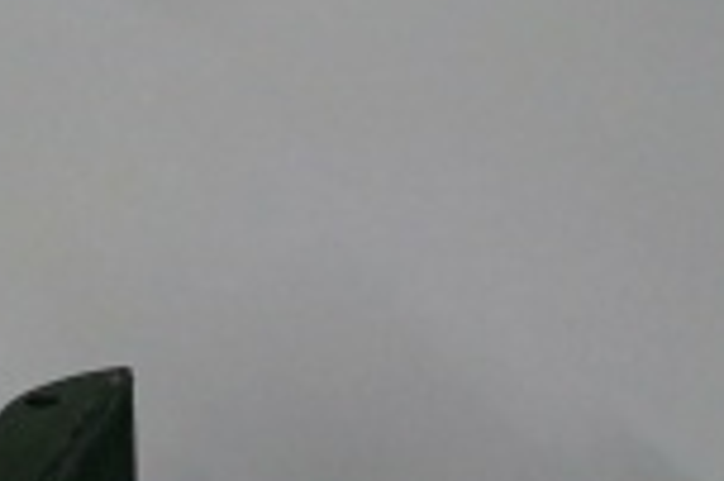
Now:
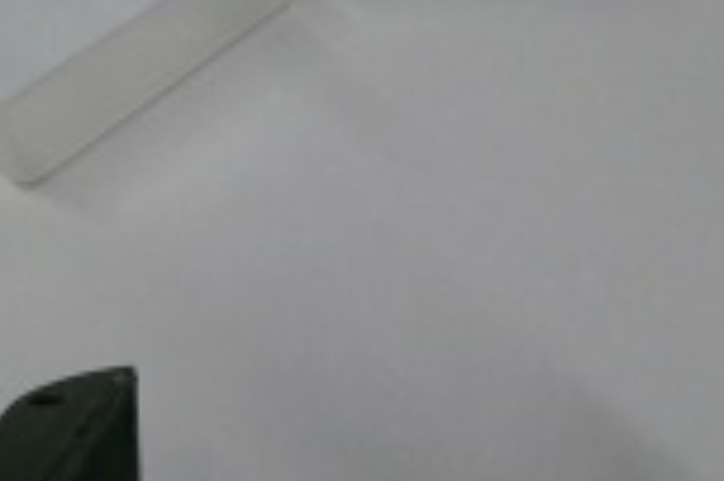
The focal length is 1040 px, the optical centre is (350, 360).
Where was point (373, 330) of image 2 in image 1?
[488, 330]
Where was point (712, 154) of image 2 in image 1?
out of view
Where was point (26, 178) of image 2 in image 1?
[117, 176]
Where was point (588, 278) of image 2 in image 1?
[708, 279]
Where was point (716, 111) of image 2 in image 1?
out of view
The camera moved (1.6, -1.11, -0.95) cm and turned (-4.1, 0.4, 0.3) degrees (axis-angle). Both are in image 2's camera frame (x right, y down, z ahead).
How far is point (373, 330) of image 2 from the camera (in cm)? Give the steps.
In image 1: (488, 330)
Lens distortion: small
Without the rotation = (488, 330) rotated by (4.1, -0.4, -0.3) degrees = (481, 255)
Parallax in x = 481 − 373 = 108 px
Pixels from centre = 481 − 350 = 131 px
Depth = (focal length × move right − pixels from centre × move ahead) ÷ parallax = (1040 × 1.6 − 131 × (-0.95)) ÷ 108 = (1664 − (-124.45)) ÷ 108 = 1788.45 ÷ 108 = 16.6 cm
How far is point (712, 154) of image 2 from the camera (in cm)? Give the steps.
In image 1: out of view, so can't triangulate
Depth by eye ≈ 18.7 cm
